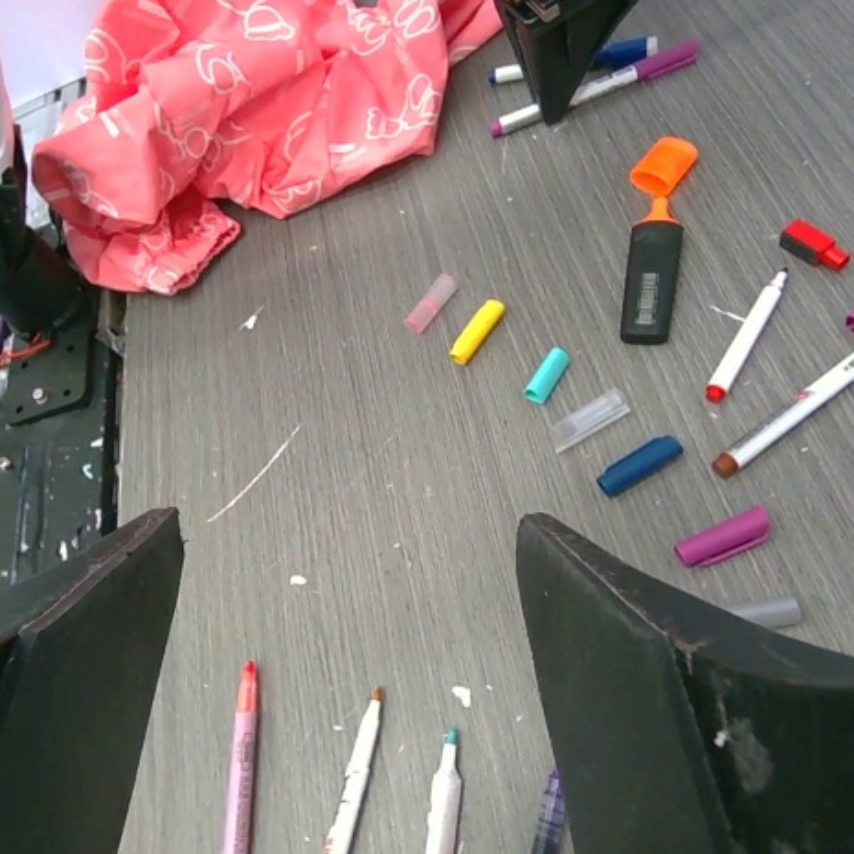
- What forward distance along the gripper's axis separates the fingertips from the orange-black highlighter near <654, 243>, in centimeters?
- That'd be 25.5 centimeters.
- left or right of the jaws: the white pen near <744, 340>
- Easy: right.
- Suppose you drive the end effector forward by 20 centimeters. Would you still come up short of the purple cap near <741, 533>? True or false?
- False.
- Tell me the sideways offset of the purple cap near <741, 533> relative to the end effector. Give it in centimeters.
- For the purple cap near <741, 533>: 17.3 centimeters right.
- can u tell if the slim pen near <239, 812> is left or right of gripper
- I'm going with left.
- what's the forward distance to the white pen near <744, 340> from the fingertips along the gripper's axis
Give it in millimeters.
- 189 millimeters in the pointing direction.
